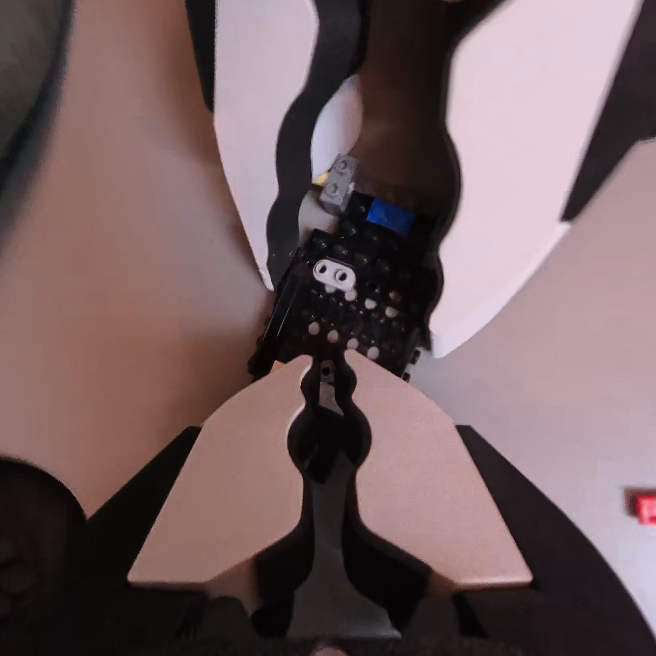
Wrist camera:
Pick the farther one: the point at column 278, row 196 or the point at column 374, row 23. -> point at column 374, row 23
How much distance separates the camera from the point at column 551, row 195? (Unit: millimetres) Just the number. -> 87
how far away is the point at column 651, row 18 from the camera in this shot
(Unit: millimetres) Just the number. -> 70
